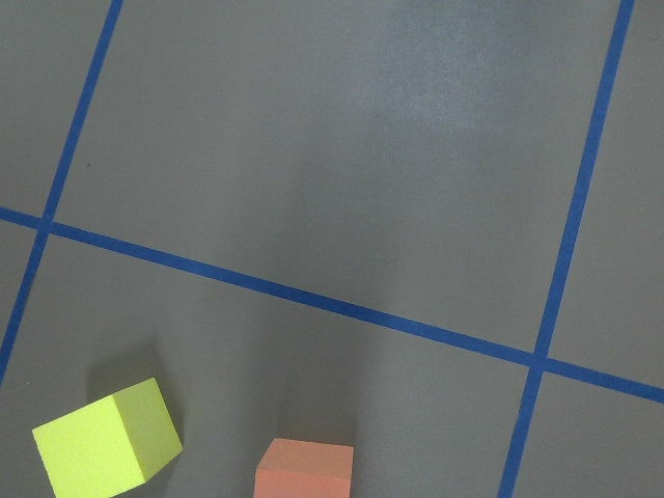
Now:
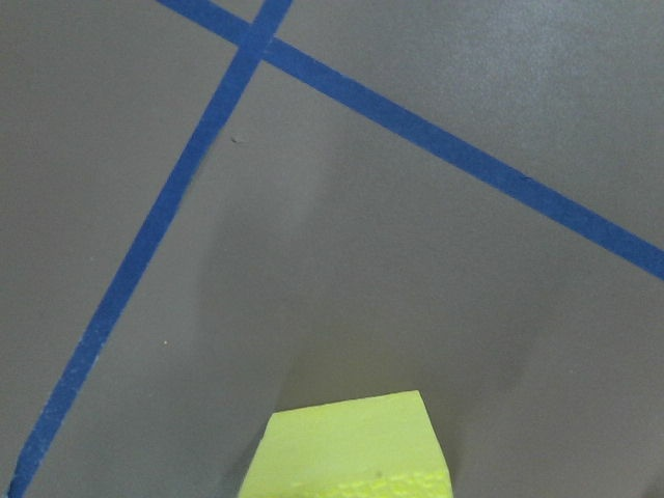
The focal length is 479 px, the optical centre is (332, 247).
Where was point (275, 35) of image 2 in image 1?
[53, 220]
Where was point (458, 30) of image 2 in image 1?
[135, 198]
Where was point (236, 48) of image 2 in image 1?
[36, 230]
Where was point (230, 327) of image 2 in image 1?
[59, 367]
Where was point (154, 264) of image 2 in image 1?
[16, 344]
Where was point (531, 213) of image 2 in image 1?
[189, 273]
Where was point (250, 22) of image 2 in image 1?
[41, 217]
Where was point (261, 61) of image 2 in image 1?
[49, 234]
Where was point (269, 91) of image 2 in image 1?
[55, 247]
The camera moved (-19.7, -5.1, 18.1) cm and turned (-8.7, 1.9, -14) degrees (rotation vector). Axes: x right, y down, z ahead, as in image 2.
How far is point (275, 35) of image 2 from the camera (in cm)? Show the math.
Match in image 1: (53, 220)
Lens distortion: small
With the camera's turn undone = (53, 220) rotated by (8.7, -1.9, 14) degrees = (47, 72)
Parallax in x = 47 - 275 = -228 px
Pixels from centre = 47 - 332 = -285 px
Depth = (focal length * move right - pixels from centre * move ahead) / parallax = (479 * (-19.7) - (-285) * 18.1) / (-228) = (-9436.3 - (-5158.5)) / (-228) = -4277.8 / (-228) = 18.8 cm
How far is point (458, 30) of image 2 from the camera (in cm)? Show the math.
Match in image 1: (135, 198)
Lens distortion: small
With the camera's turn undone = (135, 198) rotated by (8.7, -1.9, 14) degrees = (137, 71)
Parallax in x = 137 - 458 = -321 px
Pixels from centre = 137 - 332 = -195 px
Depth = (focal length * move right - pixels from centre * move ahead) / parallax = (479 * (-19.7) - (-195) * 18.1) / (-321) = (-9436.3 - (-3529.5)) / (-321) = -5906.8 / (-321) = 18.4 cm
